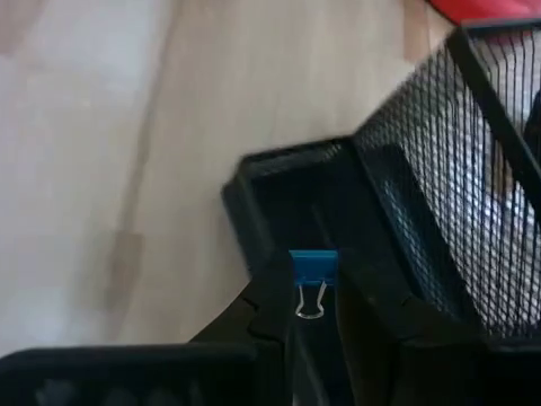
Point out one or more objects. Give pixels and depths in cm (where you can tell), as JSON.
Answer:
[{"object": "black mesh organizer", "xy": [469, 169]}, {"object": "small blue binder clip", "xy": [313, 268], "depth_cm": 9.9}]

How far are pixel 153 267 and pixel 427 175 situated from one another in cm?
11.1

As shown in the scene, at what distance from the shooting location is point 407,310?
0.069 m

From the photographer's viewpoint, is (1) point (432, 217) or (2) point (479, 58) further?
(1) point (432, 217)

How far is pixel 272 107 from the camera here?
0.194 meters

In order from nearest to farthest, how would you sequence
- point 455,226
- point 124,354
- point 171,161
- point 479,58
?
1. point 124,354
2. point 479,58
3. point 455,226
4. point 171,161

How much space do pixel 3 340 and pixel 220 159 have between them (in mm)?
106

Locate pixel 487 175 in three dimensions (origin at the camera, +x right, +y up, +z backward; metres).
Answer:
(0.065, 0.008, -0.106)

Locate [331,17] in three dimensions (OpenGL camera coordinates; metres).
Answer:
(0.039, 0.118, -0.230)

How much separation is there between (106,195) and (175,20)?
0.101m

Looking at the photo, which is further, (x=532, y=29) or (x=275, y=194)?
(x=275, y=194)

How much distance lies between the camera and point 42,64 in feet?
0.537

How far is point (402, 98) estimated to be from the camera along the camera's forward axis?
0.125 meters

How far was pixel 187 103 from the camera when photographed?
0.588 feet

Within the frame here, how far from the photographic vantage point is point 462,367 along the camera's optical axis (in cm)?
4.4

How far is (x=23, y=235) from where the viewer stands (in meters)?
0.141

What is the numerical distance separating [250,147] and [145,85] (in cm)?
5.7

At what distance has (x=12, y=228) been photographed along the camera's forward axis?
5.53 inches
